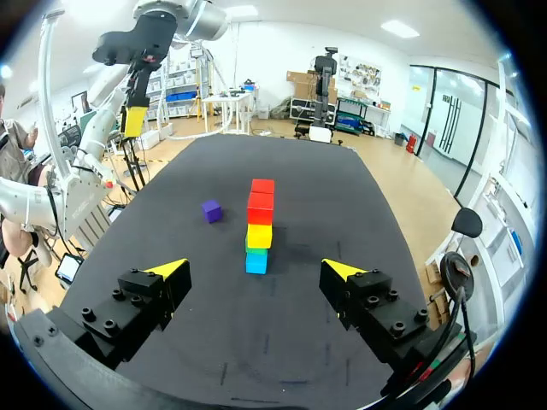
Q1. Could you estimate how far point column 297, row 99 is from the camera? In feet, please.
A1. 10.3 ft

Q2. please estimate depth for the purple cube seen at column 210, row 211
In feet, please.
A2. 1.1 ft

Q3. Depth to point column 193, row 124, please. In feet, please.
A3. 11.1 ft

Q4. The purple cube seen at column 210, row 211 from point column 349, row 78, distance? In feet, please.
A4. 14.1 ft

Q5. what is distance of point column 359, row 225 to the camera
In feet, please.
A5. 1.1 ft

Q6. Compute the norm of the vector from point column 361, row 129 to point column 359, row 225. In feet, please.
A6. 13.2 ft

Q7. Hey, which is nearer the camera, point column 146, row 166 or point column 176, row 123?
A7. point column 146, row 166

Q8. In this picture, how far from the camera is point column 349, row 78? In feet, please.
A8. 9.8 ft

